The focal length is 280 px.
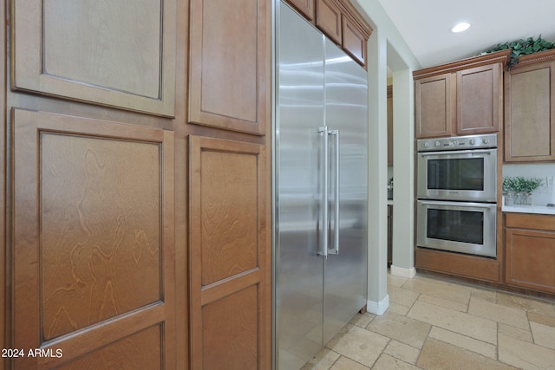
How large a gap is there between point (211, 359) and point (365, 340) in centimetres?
146

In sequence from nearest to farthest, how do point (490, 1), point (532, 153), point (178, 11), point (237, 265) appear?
point (178, 11) < point (237, 265) < point (490, 1) < point (532, 153)

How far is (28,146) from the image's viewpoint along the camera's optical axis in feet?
2.22

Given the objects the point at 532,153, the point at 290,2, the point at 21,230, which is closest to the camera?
the point at 21,230

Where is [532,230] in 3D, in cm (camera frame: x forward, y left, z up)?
(280, -257, -46)

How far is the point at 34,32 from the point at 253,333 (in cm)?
134

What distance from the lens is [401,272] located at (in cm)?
348

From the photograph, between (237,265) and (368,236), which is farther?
(368,236)

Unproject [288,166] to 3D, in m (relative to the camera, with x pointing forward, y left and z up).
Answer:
(1.52, -0.06, 0.10)

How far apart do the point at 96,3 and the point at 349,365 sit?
2.24 metres

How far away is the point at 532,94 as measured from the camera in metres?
3.04

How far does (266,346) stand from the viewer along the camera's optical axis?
1.39 meters

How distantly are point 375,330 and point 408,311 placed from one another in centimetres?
53

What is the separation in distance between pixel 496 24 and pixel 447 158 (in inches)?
54.6

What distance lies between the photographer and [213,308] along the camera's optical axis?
3.71 feet

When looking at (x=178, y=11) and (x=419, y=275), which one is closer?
(x=178, y=11)

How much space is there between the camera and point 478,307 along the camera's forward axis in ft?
8.77

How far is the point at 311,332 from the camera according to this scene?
1764 millimetres

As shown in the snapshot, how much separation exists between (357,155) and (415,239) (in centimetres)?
190

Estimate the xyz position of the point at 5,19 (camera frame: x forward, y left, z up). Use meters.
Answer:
(0.65, 0.64, 0.39)

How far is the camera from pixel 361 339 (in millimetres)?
2139

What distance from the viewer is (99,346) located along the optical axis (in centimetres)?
81

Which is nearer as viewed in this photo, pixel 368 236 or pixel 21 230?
pixel 21 230
